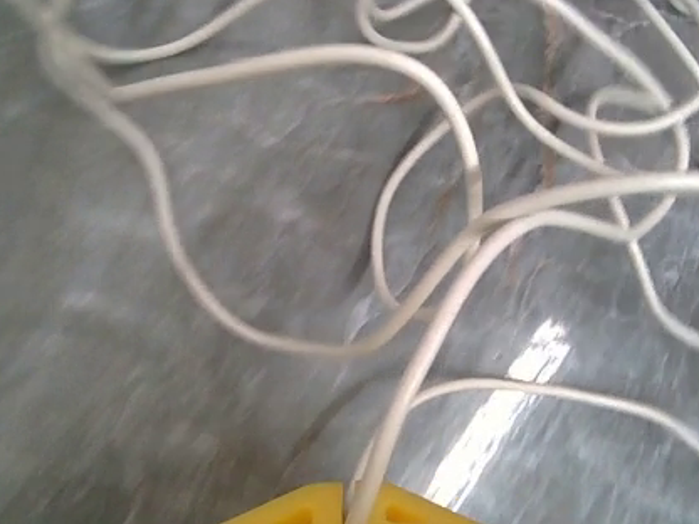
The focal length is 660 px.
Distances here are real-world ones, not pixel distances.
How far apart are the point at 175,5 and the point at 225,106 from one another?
0.019 metres

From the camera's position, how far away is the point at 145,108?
0.107 meters

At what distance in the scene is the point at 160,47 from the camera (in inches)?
4.26

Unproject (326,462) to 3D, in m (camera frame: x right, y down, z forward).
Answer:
(-0.004, 0.033, 0.108)

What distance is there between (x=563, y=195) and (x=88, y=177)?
0.077 m

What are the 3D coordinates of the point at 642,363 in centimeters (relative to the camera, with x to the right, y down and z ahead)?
(5.4, 1.9, 12.1)

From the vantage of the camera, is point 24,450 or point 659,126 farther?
point 659,126

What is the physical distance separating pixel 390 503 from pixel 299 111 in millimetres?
65

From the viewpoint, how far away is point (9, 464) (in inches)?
3.86

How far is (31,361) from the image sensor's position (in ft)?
0.328

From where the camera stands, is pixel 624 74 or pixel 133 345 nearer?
pixel 133 345

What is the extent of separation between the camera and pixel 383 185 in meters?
0.114

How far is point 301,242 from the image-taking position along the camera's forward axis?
110 millimetres

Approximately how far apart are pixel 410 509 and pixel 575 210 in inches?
2.61

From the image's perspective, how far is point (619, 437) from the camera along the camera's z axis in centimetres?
11.9

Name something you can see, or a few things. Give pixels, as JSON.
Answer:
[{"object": "white cables", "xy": [483, 205]}]

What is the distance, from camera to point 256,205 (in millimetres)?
109
